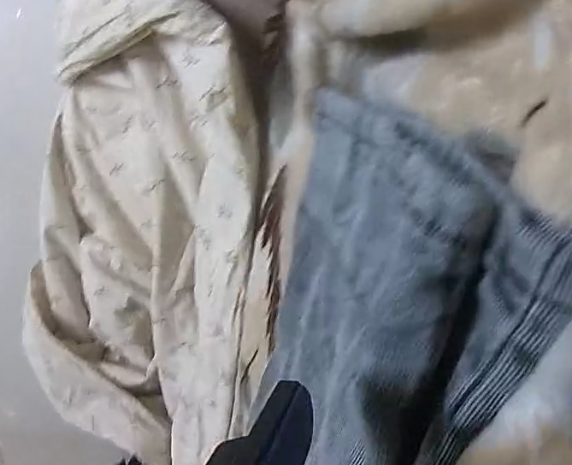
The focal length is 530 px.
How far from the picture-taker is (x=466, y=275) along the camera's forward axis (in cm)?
14.1

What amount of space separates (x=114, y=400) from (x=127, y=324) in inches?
4.46

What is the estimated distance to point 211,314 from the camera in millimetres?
514

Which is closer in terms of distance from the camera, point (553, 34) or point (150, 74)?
point (553, 34)

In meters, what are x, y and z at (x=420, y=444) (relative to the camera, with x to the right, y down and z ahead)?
(0.040, 0.067, 0.152)

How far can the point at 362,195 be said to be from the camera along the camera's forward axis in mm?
213

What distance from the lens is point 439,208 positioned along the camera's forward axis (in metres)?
0.153

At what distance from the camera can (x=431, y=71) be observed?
20.4 cm

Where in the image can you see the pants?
[390,286]

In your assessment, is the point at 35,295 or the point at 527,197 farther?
the point at 35,295

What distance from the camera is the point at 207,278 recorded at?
523mm

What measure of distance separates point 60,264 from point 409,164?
0.596m

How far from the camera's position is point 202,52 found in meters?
0.437

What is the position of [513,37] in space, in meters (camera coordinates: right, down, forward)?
(0.076, -0.071, 0.164)

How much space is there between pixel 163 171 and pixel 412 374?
43.4 cm

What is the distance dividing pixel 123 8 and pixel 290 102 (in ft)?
0.611

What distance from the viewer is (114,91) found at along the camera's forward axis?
553 mm

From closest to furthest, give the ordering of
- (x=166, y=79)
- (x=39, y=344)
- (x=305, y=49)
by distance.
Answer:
(x=305, y=49) → (x=166, y=79) → (x=39, y=344)
